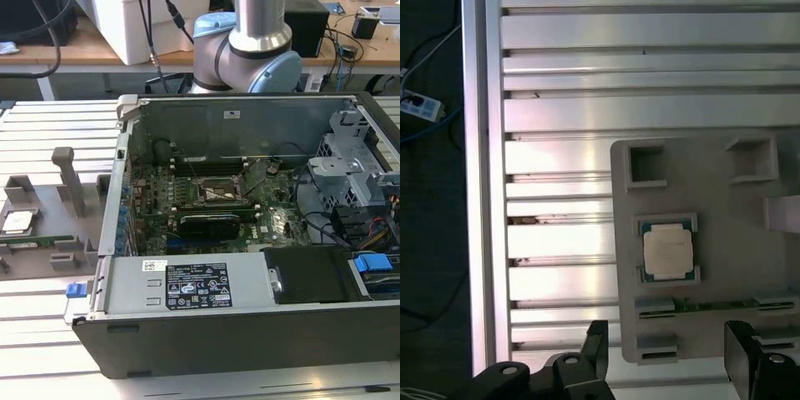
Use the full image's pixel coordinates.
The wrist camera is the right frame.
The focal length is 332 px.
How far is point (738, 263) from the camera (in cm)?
31.0
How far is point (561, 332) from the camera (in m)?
0.313
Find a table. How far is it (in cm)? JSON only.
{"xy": [556, 166], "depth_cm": 31.2}
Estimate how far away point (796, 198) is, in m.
0.252
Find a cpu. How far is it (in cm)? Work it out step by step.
Pixel: (667, 252)
Opposite edges: (667, 225), (669, 279)
Apparent size = √((669 - 667)² + (279 - 225)²) = 54 px
Real size ≈ 4.8 cm
Distance = focal length · real size / apparent size = 332 · 4.8 / 54 = 29.5 cm
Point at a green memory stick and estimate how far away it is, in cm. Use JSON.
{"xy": [716, 307], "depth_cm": 29.8}
